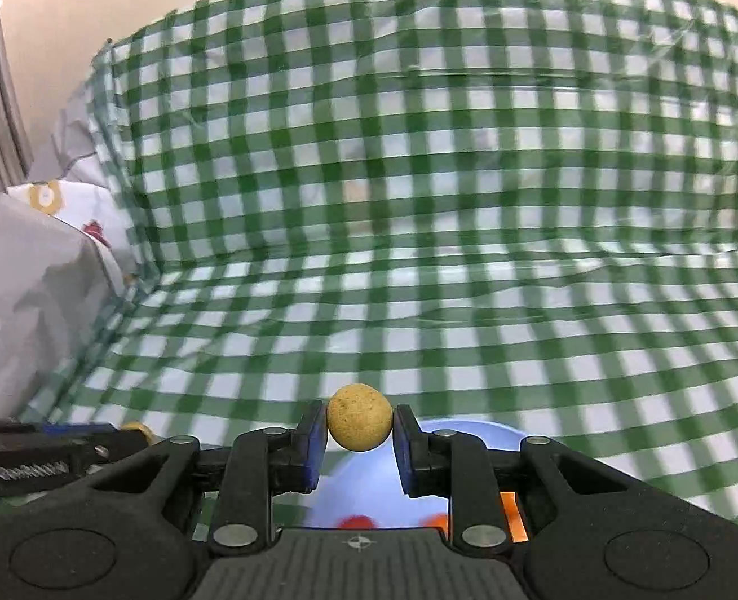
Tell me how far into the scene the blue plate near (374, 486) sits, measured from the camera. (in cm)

~30.0 cm

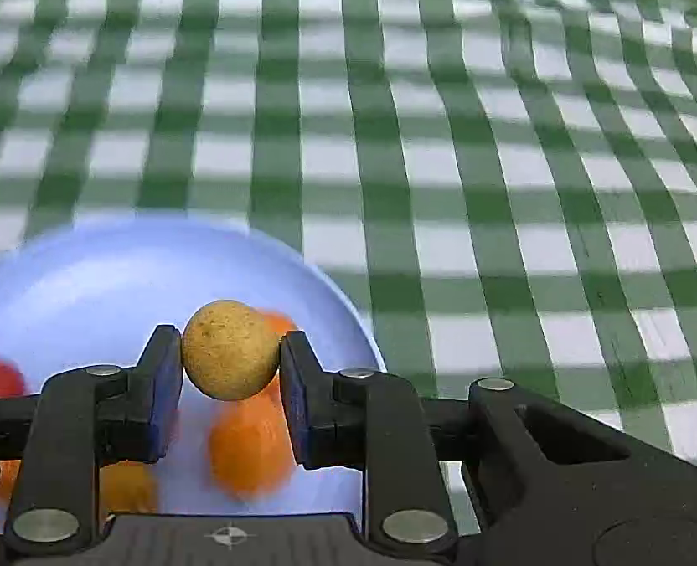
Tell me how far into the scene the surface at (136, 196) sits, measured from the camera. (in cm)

~32.3 cm

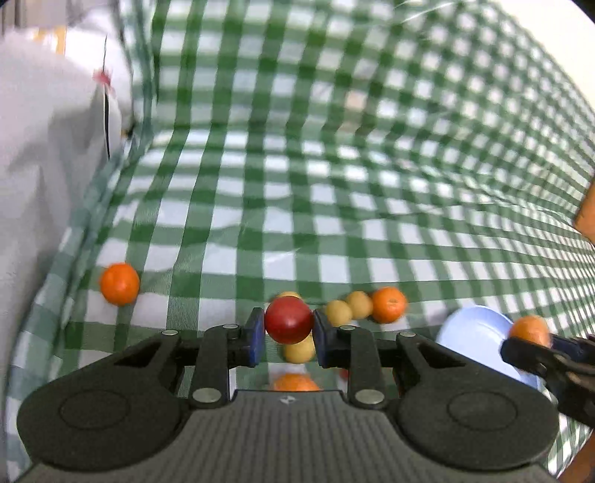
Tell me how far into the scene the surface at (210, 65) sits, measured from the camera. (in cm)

~33.4 cm

